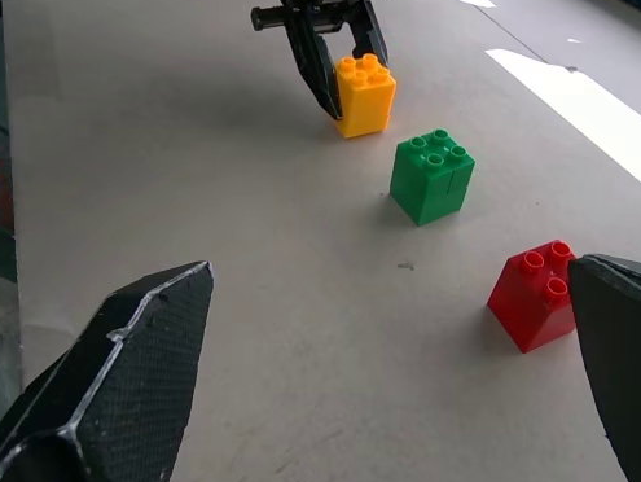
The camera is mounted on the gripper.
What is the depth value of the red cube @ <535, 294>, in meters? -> Depth: 0.21 m.
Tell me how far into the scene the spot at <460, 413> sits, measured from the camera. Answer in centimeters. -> Close to 21 cm.
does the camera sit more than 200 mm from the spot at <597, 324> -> no
